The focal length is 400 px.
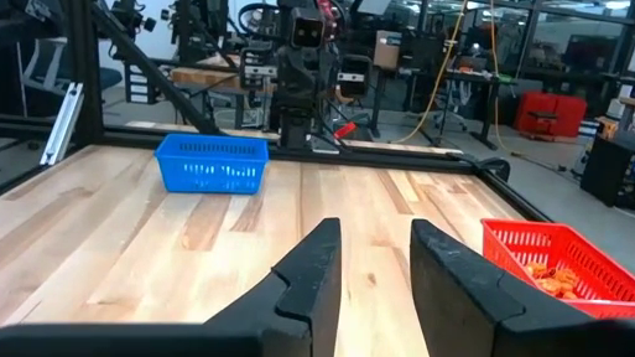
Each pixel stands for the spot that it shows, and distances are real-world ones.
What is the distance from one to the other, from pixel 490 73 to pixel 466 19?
2.216 feet

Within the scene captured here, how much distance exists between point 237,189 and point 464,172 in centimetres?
45.2

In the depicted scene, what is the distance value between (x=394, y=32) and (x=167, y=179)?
364.6 cm

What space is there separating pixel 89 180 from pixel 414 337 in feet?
1.619

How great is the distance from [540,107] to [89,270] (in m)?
5.392

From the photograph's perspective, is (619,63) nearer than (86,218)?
No

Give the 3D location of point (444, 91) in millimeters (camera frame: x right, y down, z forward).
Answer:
(1459, -996, 4516)

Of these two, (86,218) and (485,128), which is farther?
(485,128)

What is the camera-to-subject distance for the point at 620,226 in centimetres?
265.1

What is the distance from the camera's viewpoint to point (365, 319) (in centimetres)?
36.3

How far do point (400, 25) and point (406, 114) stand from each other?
38.79 inches

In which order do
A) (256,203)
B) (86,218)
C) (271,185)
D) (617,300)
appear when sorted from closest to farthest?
(617,300) < (86,218) < (256,203) < (271,185)

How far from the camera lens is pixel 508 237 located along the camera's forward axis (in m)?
0.450

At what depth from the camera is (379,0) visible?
4.033 metres

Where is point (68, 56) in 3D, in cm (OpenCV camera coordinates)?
(-40.6, -20.0, 68.4)

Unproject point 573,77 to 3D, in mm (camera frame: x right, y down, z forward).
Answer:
(3196, -1257, 4791)

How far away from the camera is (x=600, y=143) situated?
3.116m

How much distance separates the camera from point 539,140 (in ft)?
15.580

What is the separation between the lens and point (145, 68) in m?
0.703

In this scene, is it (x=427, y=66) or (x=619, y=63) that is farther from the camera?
(x=619, y=63)

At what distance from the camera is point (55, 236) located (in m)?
0.449

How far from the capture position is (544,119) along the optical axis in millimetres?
4828

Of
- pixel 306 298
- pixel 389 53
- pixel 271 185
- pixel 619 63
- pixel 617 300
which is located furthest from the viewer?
pixel 619 63
